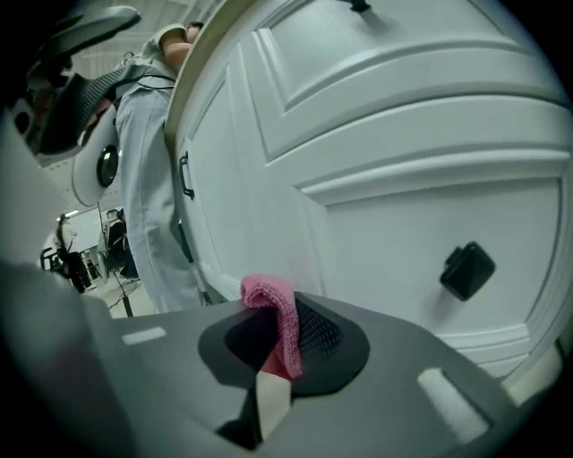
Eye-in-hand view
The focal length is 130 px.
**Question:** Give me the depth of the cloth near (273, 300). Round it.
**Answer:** 9 cm

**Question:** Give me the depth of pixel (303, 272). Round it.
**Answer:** 13 cm

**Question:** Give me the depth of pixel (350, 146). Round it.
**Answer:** 7 cm

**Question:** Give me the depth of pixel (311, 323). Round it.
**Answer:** 8 cm

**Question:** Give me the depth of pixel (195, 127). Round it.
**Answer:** 23 cm

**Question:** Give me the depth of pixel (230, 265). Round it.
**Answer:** 26 cm

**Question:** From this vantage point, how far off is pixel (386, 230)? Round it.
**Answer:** 8 cm

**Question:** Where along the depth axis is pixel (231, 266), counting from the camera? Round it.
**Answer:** 26 cm

